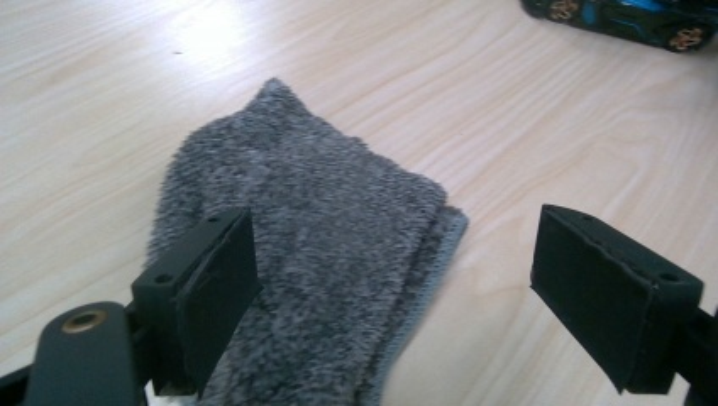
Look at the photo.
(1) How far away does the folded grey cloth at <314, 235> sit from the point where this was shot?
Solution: I'd say 14.4 centimetres.
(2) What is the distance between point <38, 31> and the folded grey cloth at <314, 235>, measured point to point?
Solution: About 22.2 centimetres.
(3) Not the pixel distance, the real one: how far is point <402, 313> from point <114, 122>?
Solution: ~17.7 centimetres
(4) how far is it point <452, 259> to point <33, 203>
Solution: It comes to 19.6 centimetres.
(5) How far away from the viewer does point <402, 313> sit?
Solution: It's 14.5 centimetres away.
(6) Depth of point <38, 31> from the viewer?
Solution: The depth is 21.9 centimetres.
